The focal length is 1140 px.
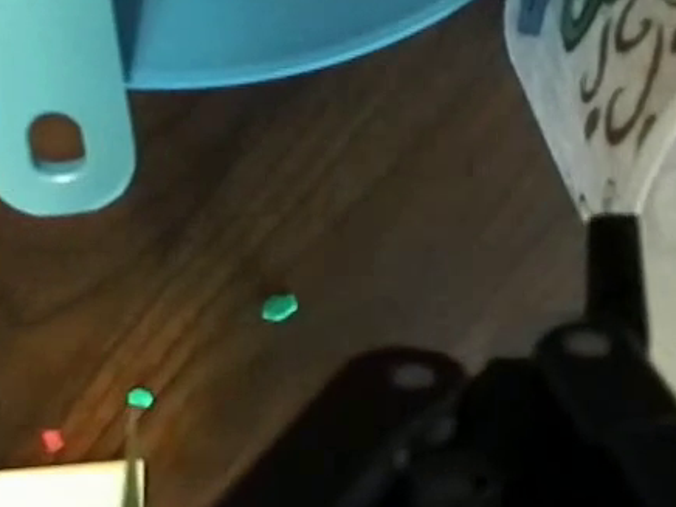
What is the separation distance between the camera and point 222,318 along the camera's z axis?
30.1 centimetres

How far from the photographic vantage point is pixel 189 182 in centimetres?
28.1

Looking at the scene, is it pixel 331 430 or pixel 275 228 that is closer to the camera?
pixel 331 430

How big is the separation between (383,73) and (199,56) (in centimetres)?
8.4

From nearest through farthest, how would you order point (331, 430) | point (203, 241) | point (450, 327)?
point (331, 430) < point (203, 241) < point (450, 327)

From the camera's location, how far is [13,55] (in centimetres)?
18.5

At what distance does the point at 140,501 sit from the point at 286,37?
6.35 inches

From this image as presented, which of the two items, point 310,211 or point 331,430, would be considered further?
point 310,211

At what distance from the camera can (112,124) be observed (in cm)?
19.1

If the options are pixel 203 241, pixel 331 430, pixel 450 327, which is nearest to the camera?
pixel 331 430

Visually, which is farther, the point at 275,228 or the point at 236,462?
the point at 236,462

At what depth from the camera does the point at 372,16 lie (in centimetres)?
19.8

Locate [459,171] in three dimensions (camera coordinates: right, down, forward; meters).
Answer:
(0.031, -0.021, 0.290)

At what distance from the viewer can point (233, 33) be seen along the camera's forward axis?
0.199 m

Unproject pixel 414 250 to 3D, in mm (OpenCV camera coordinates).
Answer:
(20, -1, 301)

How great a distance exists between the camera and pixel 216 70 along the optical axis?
196mm

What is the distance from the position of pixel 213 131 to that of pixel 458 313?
8.6 centimetres

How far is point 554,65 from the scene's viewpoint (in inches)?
8.62

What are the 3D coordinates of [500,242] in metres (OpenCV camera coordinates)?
(0.043, -0.003, 0.304)

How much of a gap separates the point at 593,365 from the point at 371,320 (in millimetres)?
191

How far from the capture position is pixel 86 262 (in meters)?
0.287

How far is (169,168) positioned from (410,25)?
98 mm

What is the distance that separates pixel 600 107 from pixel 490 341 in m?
0.141
